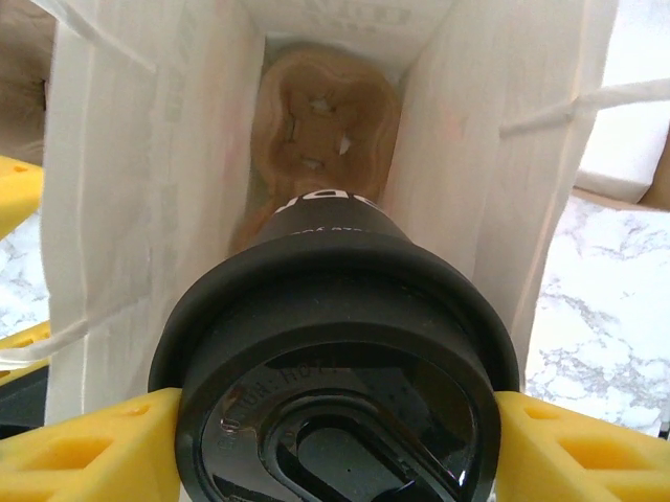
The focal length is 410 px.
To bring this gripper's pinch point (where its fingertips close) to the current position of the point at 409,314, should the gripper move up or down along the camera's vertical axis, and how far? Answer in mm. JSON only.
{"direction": "up", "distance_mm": 24}

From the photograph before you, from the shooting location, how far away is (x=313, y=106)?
323 millimetres

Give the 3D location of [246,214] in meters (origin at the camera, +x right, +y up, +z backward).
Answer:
(-0.066, 0.030, -0.309)

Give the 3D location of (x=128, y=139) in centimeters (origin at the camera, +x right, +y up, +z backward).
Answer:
(-6.3, 3.5, -12.4)

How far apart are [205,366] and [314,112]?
0.284 m

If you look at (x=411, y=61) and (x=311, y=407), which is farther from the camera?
(x=411, y=61)

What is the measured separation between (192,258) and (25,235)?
240mm

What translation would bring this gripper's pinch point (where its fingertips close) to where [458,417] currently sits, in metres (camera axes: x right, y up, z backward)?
(0.024, 0.003, 0.010)

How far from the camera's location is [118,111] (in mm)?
115

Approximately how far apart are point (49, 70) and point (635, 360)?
56.9 centimetres

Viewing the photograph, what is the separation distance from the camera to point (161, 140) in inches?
5.87

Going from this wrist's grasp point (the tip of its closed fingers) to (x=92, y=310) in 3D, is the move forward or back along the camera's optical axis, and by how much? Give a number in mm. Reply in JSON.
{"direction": "forward", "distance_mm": 23}

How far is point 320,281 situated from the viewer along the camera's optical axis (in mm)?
85

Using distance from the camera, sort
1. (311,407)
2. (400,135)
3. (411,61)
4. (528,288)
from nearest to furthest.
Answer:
(311,407) → (528,288) → (411,61) → (400,135)

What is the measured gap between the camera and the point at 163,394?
3.40 inches

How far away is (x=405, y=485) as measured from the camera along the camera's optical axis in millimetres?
87

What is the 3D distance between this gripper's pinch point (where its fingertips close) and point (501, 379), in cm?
4.0

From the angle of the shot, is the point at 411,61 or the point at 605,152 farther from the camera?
the point at 605,152

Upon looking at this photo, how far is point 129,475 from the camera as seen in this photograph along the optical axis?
0.221 feet

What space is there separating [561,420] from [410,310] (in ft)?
0.111

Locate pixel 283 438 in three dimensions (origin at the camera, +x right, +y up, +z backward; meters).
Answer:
(-0.010, -0.037, -0.083)

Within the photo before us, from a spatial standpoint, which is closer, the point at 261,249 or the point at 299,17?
the point at 261,249

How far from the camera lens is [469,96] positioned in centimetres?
17.6

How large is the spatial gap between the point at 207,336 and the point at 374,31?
0.220 meters

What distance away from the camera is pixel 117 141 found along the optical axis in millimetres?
117

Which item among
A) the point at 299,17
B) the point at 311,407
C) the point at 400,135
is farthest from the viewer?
the point at 400,135

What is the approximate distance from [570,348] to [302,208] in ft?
1.223
